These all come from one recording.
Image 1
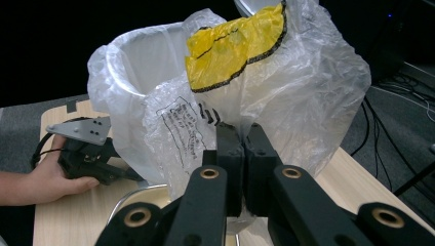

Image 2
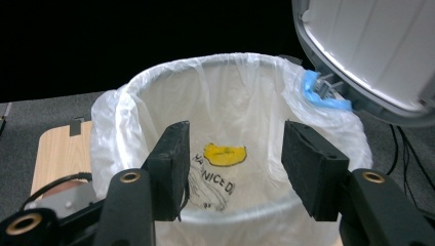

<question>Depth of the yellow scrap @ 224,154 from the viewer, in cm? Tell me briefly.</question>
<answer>29.4 centimeters, roughly.</answer>
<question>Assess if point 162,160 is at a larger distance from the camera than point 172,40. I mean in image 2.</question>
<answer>nope</answer>
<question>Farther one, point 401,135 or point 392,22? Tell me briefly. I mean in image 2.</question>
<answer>Point 401,135, by depth.</answer>
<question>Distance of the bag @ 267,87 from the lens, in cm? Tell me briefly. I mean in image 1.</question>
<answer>Roughly 9.7 centimeters.</answer>
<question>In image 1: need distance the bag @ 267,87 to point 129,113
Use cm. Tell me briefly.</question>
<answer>I get 18.6 centimeters.</answer>
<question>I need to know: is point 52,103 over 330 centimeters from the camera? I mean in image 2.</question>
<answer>nope</answer>
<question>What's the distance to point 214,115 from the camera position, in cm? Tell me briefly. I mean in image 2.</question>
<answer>Around 32.1 centimeters.</answer>
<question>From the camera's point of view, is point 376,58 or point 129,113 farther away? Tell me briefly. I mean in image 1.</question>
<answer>Point 376,58 lies farther out.</answer>
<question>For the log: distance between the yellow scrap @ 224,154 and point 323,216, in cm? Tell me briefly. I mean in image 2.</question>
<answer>I get 22.0 centimeters.</answer>
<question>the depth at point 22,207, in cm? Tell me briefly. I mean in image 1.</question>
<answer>I'd estimate 42.9 centimeters.</answer>
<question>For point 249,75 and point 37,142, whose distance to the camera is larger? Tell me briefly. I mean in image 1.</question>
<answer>Point 37,142, it's more distant.</answer>
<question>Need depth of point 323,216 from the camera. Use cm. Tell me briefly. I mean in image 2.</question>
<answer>Roughly 7.6 centimeters.</answer>
